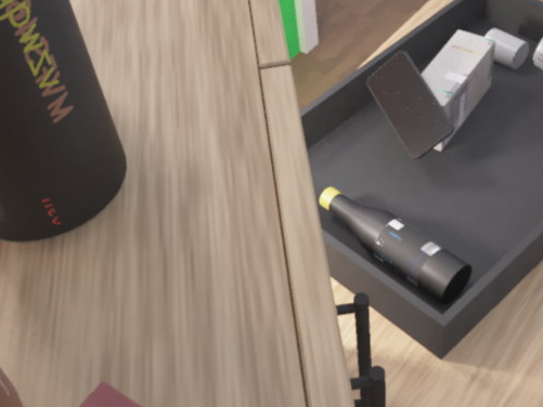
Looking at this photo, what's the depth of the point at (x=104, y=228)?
Close to 30.2 centimetres.

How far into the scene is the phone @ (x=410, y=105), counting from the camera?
I'd say 113.7 centimetres.

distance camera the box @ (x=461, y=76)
It's 116.4 centimetres away.

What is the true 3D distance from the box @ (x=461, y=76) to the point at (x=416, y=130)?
It comes to 11.7 centimetres.

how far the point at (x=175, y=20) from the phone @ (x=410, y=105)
roughly 78.8 centimetres

